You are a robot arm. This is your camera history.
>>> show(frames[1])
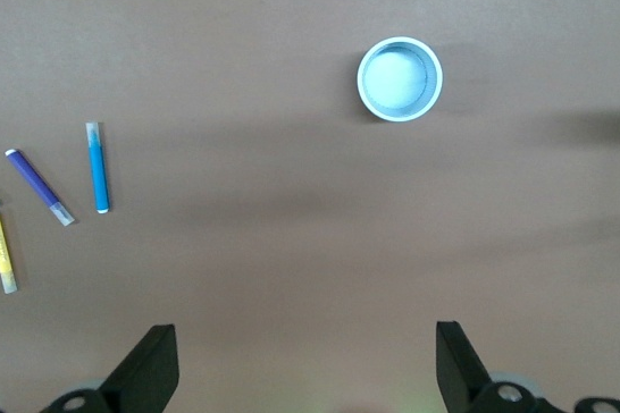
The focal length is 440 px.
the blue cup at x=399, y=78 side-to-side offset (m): right: 0.096
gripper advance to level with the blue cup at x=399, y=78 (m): 0.413
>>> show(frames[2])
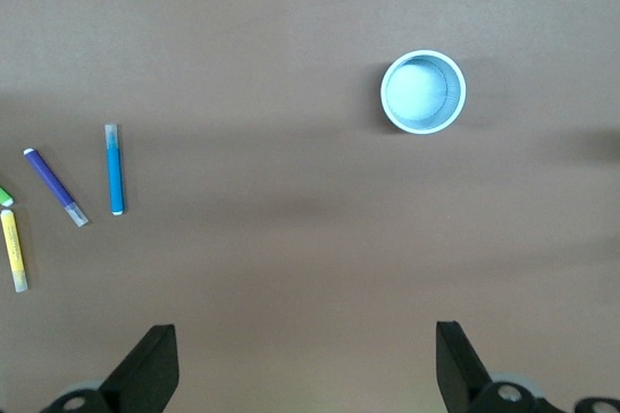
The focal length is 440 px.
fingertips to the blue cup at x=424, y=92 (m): 0.446
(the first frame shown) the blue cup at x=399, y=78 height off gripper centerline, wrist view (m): up: 0.130
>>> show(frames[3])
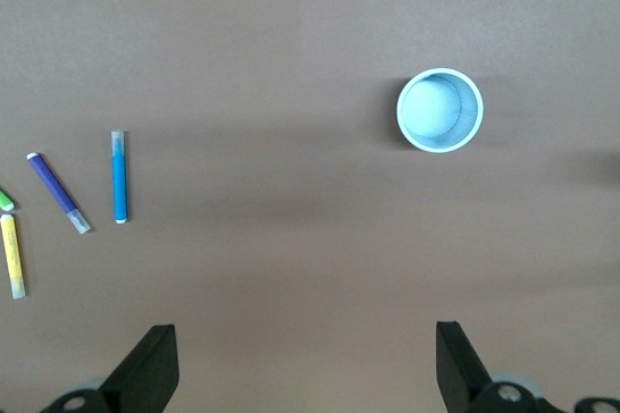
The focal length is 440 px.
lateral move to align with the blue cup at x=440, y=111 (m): right: 0.147
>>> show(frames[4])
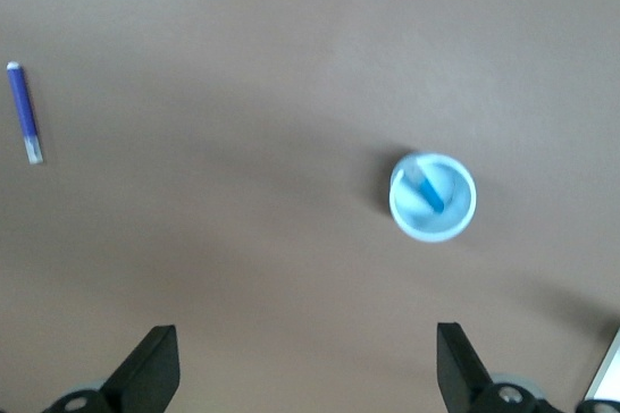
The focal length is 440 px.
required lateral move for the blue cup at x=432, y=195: right
